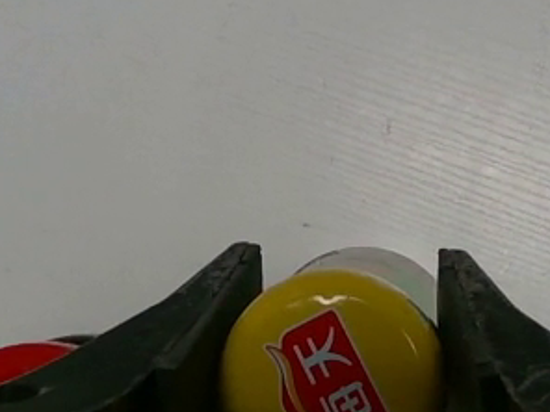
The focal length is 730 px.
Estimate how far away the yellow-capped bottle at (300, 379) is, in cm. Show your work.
Physical size ≈ 3.2 cm
Edges: (222, 387), (441, 366)
Apparent size = sqrt((441 - 222)^2 + (387 - 366)^2) = 220 px
Distance = focal length * physical size / apparent size = 730 * 3.2 / 220 = 10.6 cm
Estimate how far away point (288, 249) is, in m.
0.297
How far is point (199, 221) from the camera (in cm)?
30.2
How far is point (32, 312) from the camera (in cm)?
30.4
